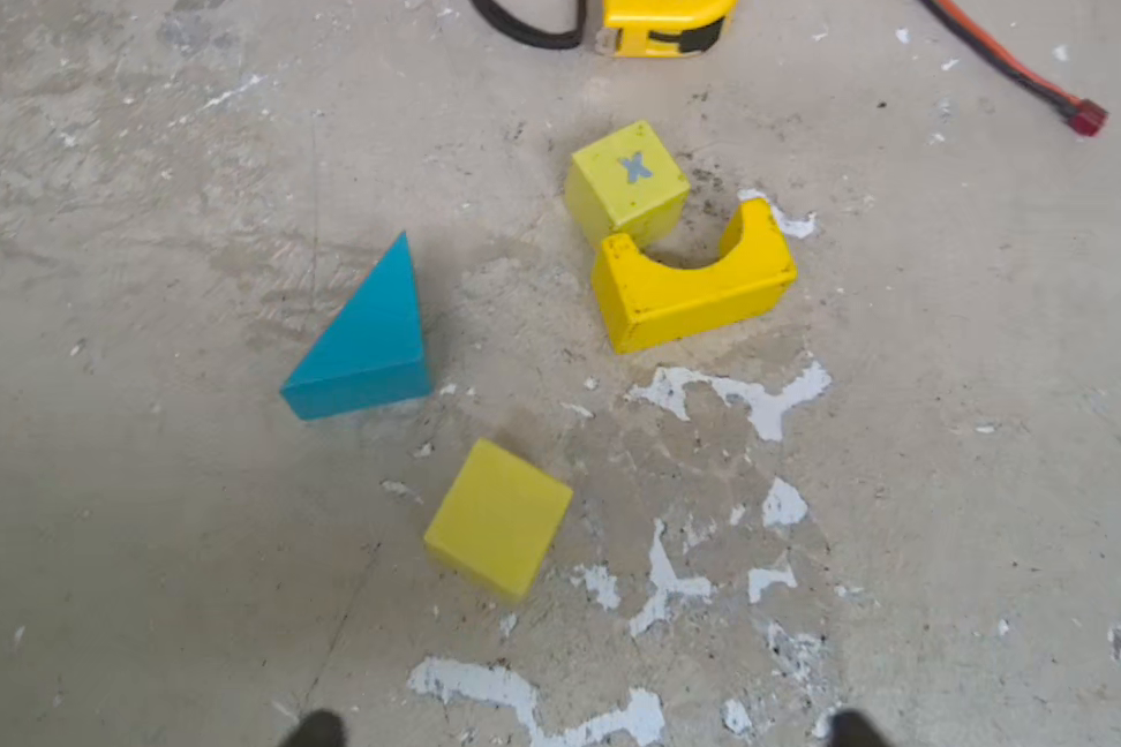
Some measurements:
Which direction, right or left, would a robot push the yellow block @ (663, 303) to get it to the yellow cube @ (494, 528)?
left
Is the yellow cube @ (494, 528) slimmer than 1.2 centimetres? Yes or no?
no
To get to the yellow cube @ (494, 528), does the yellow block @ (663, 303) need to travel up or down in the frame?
down
